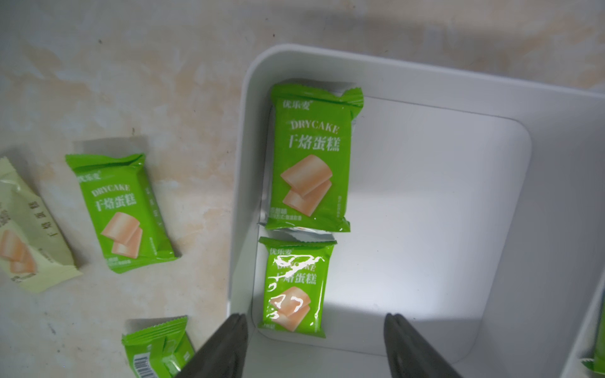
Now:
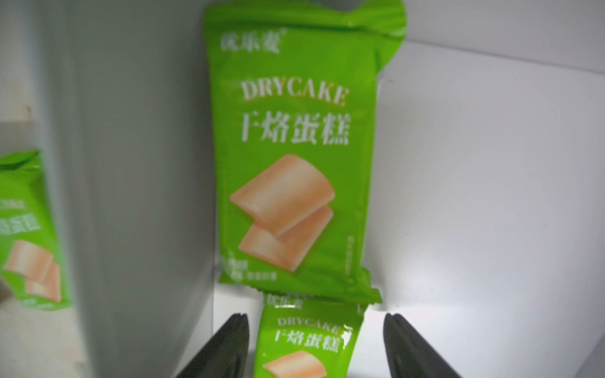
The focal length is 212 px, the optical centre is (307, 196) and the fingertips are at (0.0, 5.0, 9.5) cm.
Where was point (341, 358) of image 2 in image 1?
[318, 287]
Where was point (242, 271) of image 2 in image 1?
[283, 214]
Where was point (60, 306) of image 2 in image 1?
[135, 263]
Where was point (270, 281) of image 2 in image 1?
[297, 220]
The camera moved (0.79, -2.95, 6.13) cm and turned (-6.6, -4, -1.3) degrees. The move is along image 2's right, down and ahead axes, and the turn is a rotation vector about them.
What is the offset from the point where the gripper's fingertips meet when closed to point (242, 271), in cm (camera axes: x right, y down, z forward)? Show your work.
In image 1: (283, 214)
Lens distortion: small
Without the rotation = (283, 214) rotated by (6.6, 4, 1.3) degrees = (298, 189)
Disparity in y = 189 − 271 = -82 px
Pixels from centre = 189 − 196 = -7 px
Depth = (focal length × move down − pixels from centre × move ahead) / disparity = (212 × (-2.95) − (-7) × 6.13) / (-82) = (-625.4 − (-42.91)) / (-82) = -582.49 / (-82) = 7.1 cm
Right of the camera = (x − centre x) × depth / focal length = (242 − 307) × 7.1 / 212 = -2.2 cm
Down from the camera = (y − centre y) × depth / focal length = (271 − 196) × 7.1 / 212 = 2.5 cm
Offset = (right, down, depth) − fingertips = (-2.2, 2.5, 7.1) − (0.0, 5.0, 9.5) = (-2.2, -2.5, -2.4) cm
Would the fingertips close on that exact spot? no
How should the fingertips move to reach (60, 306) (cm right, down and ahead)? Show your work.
In image 1: (135, 263)
Lens distortion: small
Without the rotation = (135, 263) rotated by (6.6, 4, 1.3) degrees = (161, 231)
Disparity in x = 161 − 60 = 101 px
Pixels from centre = 161 − 307 = -146 px
Depth = (focal length × move right − pixels from centre × move ahead) / disparity = (212 × 0.79 − (-146) × 6.13) / 101 = (167.48 − (-894.98)) / 101 = 1062.46 / 101 = 10.5 cm
Right of the camera ≈ -12.3 cm
Down from the camera ≈ 5.1 cm
Offset = (right, down, depth) − fingertips = (-12.3, 5.1, 10.5) − (0.0, 5.0, 9.5) = (-12.3, 0.1, 1.0) cm
Would the fingertips close on that exact spot? no
